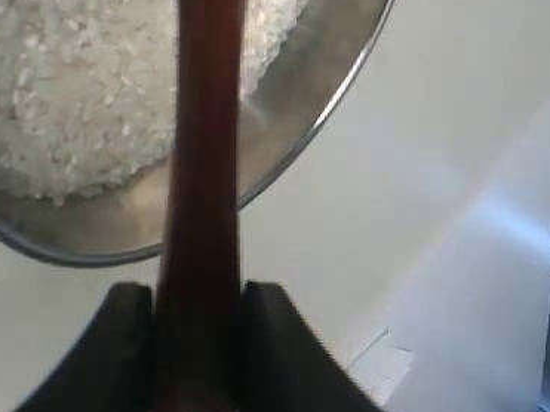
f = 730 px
1. For this image, determine the depth of the steel bowl near <316, 89>. Report lengths in m. Roughly is fine. Digits only.
0.21
2. please estimate depth for the dark reddish-brown spoon near <202, 100>
Report lengths in m. Roughly is fine. Digits only.
0.10
3. Who's farther from the camera here, the surface at <208, 98> or the surface at <15, 307>?
surface at <15, 307>
4. Tell me if the surface at <529, 328> is nearer to the camera than 0.6 meters.
No.
